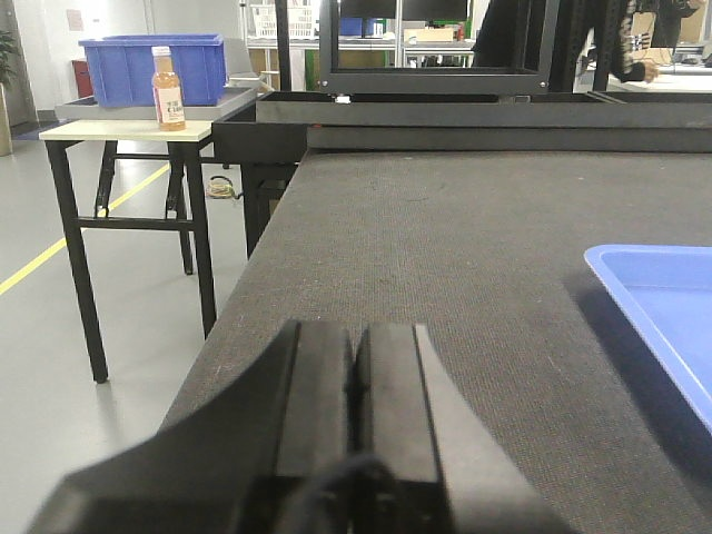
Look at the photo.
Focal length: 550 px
what is distance of the spot at (403,358) to the camera
Measure in cm. No need to be exact. Answer in a sentence. Answer: The spot at (403,358) lies at roughly 10 cm from the camera.
distance camera the drink bottle at (167,89)
Measure in cm. No need to be exact. Answer in a sentence. Answer: The camera depth at the drink bottle at (167,89) is 116 cm.
Order the deep blue bin at (125,76) and the spot at (574,492) by distance to the camera: which is closest? Answer in a sentence. Answer: In the comparison between the deep blue bin at (125,76) and the spot at (574,492), the closer to the camera is the spot at (574,492).
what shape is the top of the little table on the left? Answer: it's rectangular.
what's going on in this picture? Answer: a dark gripper points out over a fabric-covered work table in a workshop-like room, with a bottle on a small table to the left and a blue tray on the right.
